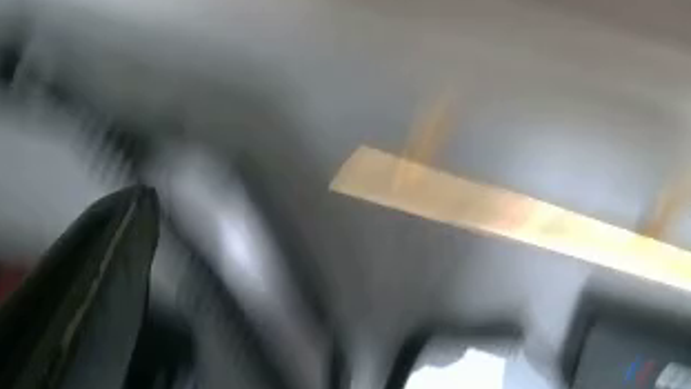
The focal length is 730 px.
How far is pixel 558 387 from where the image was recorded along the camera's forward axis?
0.728 m

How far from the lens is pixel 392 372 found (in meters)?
0.750

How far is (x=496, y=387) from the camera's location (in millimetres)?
740

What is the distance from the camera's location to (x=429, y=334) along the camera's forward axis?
2.428 ft

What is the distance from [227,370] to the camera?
48.5cm

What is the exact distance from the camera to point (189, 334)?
486 mm

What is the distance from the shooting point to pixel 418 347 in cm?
74.2

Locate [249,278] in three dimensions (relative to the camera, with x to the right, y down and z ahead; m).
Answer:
(-0.062, 0.056, 0.482)

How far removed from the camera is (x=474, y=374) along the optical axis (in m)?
0.741

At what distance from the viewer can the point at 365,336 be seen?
0.746 meters
